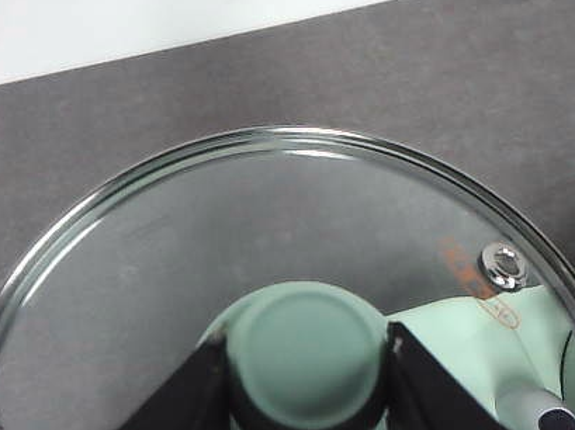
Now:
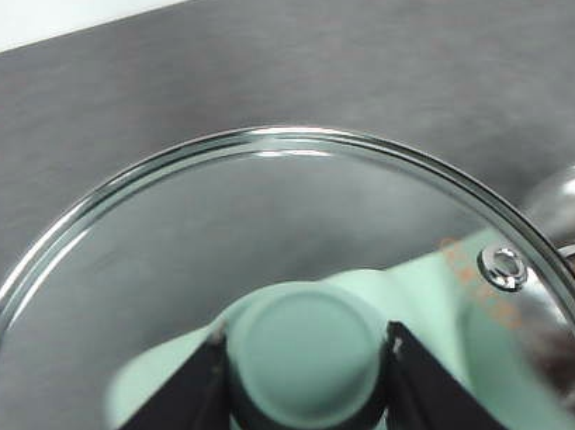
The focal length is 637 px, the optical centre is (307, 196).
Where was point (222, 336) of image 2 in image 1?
on the gripper
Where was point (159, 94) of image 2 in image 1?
[255, 112]
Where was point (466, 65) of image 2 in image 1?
[555, 103]
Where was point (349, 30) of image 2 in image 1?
[440, 61]
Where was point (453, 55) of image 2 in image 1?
[543, 93]
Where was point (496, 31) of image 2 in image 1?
out of view
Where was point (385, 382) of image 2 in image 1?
on the gripper
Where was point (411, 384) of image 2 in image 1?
on the gripper
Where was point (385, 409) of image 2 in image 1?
on the gripper
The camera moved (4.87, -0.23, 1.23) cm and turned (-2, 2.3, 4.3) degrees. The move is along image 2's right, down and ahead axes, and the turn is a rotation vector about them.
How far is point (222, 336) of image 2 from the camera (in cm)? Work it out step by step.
Match in image 1: it moves with the camera, so can't triangulate
Estimated depth ≈ 11.5 cm
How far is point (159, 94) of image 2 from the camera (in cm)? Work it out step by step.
Match in image 1: (255, 112)
Lens distortion: small
With the camera's turn undone = (255, 112) rotated by (2, -2.3, -4.3) degrees = (222, 94)
Disparity in x = 222 - 159 = 63 px
Pixels from centre = 222 - 307 = -85 px
Depth = (focal length · move right - pixels from centre · move ahead) / disparity = (637 · 4.87 - (-85) · 1.23) / 63 = (3102.19 - (-104.55)) / 63 = 3206.74 / 63 = 50.9 cm
